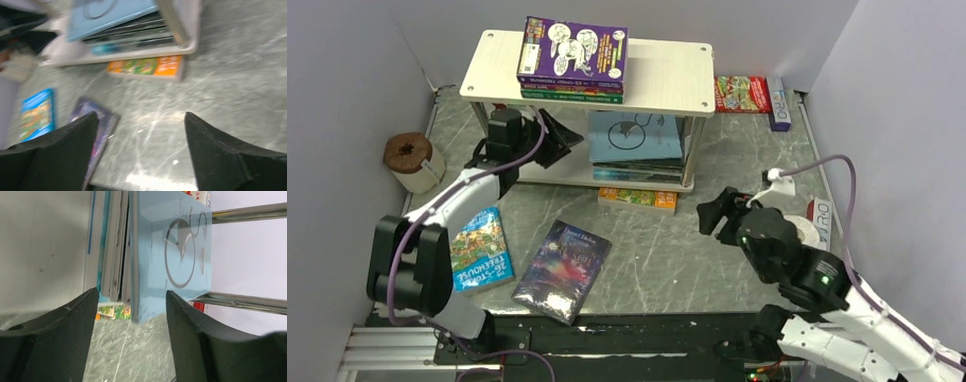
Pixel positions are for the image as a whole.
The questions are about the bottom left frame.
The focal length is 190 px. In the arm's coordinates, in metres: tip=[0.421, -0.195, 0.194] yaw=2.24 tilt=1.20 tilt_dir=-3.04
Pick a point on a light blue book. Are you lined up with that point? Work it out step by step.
Light blue book: at (174, 236)
Going straight down, the gripper lands at: (54, 288)
Error right in the image: about 0.096 m
Error up in the image: about 0.063 m
Image right, in the arm's axes = (cos(yaw), sin(yaw)) = (cos(2.24), sin(2.24)) = (-0.620, 0.784)
Image up, in the arm's axes = (-sin(yaw), cos(yaw)) = (-0.784, -0.620)
Move = error right * image right + error up * image up = 0.096 * (-0.620, 0.784) + 0.063 * (-0.784, -0.620) = (-0.109, 0.036) m
Target = tip + move = (0.421, -0.195) + (-0.109, 0.036) = (0.312, -0.159) m
Length of the move = sqrt((-0.109)^2 + 0.036^2) = 0.115 m
Lined up (within 0.02 m)? 0.115 >= 0.02, so no
